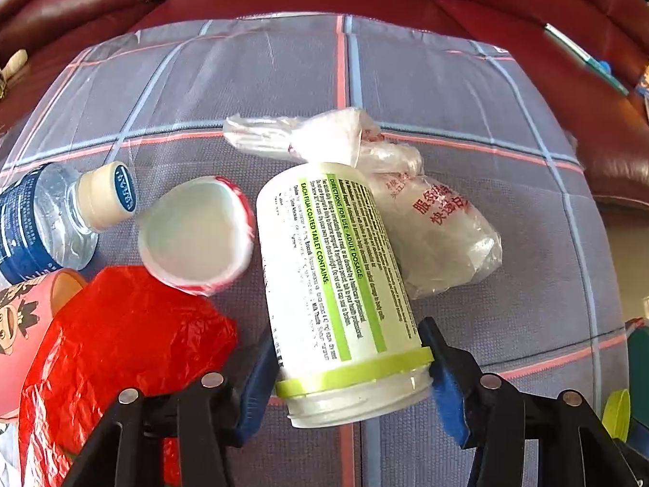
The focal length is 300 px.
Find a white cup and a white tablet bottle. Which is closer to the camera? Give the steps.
White cup: pixel (196, 237), depth ≈ 12.0 cm
White tablet bottle: pixel (331, 275), depth ≈ 8.7 cm
Compare the depths: 8.7 < 12.0
Closer to the camera: white tablet bottle
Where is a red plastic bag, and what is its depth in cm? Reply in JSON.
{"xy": [117, 348], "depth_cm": 7.7}
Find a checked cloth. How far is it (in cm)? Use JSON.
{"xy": [526, 259], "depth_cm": 15.7}
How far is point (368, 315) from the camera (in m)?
0.08
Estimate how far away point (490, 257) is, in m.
0.12
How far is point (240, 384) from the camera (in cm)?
7.3
